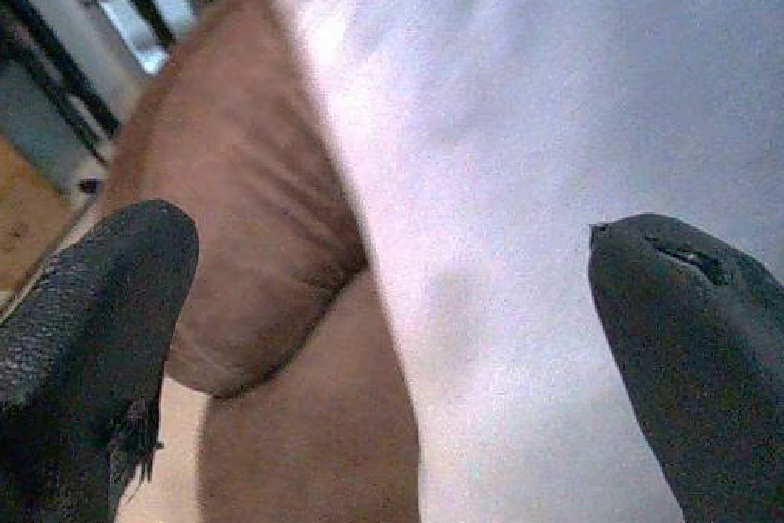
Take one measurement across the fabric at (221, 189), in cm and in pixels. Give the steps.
Physical size ≈ 36.6 cm
Edge pixels: (170, 55), (286, 359)
Apparent size = √((286 − 170)² + (359 − 55)²) = 325 px
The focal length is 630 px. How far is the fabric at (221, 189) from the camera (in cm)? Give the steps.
Depth = focal length × physical size / apparent size = 630 × 36.6 / 325 = 70.9 cm
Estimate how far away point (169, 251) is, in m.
0.09
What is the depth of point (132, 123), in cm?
68.5
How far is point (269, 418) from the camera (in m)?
0.65
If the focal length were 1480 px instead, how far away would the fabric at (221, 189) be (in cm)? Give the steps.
Depth = focal length × physical size / apparent size = 1480 × 36.6 / 325 = 166.7 cm
